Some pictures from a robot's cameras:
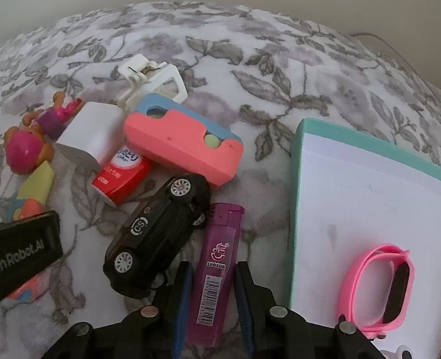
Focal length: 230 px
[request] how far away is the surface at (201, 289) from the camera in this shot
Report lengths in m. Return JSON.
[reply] {"value_m": 0.107}
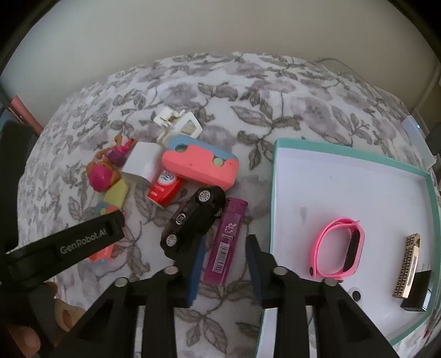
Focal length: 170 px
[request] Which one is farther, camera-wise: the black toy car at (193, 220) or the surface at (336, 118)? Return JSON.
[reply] {"value": "surface at (336, 118)"}
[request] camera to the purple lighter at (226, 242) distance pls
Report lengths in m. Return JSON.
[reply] {"value_m": 0.141}
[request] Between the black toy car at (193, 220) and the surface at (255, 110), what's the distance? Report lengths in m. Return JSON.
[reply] {"value_m": 0.166}
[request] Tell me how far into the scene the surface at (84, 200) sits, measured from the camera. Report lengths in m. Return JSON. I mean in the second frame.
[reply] {"value_m": 0.188}
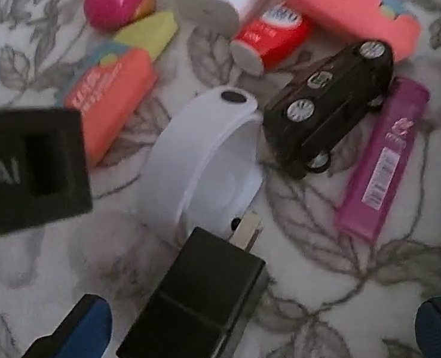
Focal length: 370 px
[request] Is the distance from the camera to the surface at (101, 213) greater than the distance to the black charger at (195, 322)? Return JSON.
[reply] {"value": true}
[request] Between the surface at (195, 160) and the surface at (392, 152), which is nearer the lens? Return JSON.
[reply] {"value": "surface at (195, 160)"}
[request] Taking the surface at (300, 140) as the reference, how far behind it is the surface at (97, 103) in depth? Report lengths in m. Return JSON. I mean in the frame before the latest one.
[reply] {"value_m": 0.148}
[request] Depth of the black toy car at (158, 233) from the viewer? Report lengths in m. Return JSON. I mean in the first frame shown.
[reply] {"value_m": 0.102}
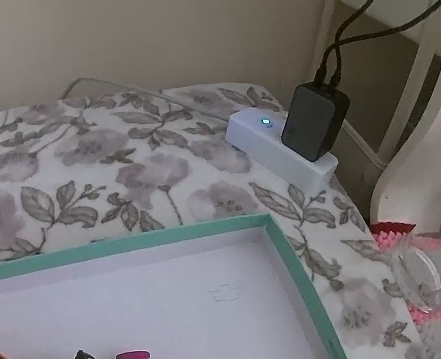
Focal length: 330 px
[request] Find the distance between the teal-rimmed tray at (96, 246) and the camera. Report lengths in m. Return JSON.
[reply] {"value_m": 0.202}
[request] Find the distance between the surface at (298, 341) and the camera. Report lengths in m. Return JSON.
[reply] {"value_m": 0.201}
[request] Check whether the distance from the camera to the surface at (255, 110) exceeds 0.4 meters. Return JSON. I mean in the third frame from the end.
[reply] {"value": false}
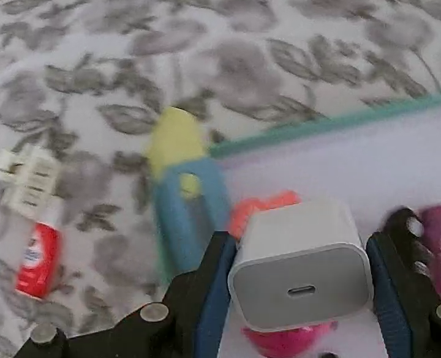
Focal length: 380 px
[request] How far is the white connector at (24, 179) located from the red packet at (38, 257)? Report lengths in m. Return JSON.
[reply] {"value_m": 0.055}
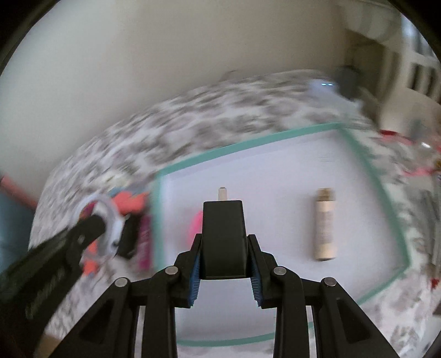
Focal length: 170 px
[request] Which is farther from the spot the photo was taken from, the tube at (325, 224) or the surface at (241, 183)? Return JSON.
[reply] {"value": "surface at (241, 183)"}
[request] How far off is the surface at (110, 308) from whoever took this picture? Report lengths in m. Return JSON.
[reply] {"value_m": 0.048}
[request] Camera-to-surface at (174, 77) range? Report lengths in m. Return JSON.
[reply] {"value_m": 0.383}
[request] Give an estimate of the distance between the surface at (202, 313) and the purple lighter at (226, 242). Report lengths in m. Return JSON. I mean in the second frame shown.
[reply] {"value_m": 0.074}
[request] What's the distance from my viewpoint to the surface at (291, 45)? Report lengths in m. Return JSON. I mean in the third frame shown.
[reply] {"value_m": 0.169}
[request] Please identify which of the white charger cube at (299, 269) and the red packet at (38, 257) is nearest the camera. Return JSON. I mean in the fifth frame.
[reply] {"value": "white charger cube"}
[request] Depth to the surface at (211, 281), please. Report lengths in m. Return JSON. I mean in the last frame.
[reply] {"value_m": 0.177}
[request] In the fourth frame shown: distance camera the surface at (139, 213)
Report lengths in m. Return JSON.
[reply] {"value_m": 0.267}
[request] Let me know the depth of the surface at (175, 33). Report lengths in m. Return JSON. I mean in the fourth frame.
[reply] {"value_m": 0.438}
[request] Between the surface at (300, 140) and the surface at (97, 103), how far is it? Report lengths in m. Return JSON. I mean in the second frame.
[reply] {"value_m": 0.454}
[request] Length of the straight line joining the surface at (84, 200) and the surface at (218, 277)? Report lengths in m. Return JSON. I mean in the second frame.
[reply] {"value_m": 0.217}
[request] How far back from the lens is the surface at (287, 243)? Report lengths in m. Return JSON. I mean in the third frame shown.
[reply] {"value_m": 0.147}
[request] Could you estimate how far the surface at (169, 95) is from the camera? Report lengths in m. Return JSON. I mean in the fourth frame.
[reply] {"value_m": 0.430}
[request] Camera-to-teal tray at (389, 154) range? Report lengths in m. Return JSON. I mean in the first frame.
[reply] {"value_m": 0.141}
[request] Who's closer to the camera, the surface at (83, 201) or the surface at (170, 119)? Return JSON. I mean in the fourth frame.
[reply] {"value": "surface at (83, 201)"}
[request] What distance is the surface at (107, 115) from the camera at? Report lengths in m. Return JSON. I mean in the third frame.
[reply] {"value_m": 0.163}
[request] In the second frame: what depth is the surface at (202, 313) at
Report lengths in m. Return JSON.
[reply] {"value_m": 0.128}
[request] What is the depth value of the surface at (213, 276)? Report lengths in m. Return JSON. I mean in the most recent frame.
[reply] {"value_m": 0.087}
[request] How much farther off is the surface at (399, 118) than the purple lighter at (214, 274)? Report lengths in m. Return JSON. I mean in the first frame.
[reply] {"value_m": 0.088}
